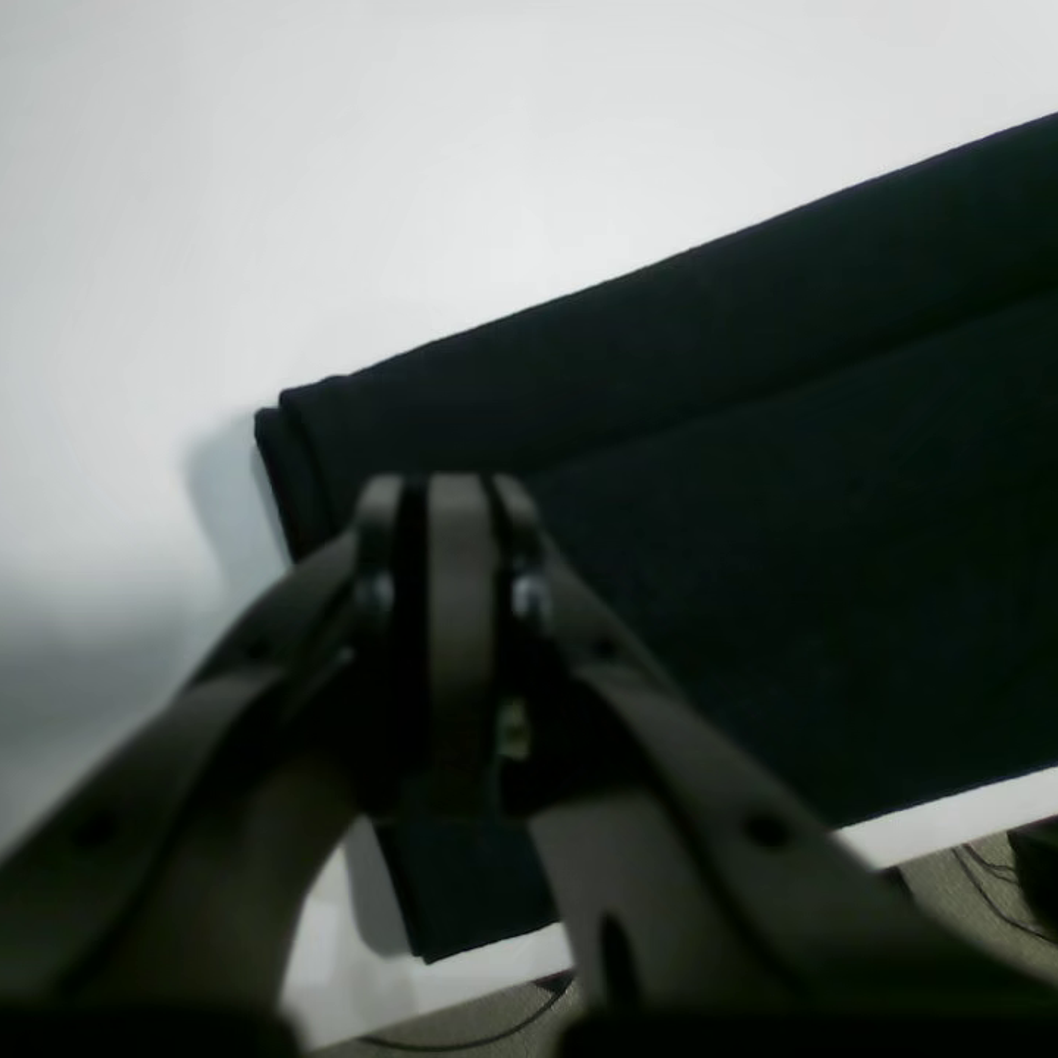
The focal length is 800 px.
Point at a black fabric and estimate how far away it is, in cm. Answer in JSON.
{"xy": [930, 445], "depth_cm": 21.6}
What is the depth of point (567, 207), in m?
0.225
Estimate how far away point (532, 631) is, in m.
0.093
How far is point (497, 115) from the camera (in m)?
0.227
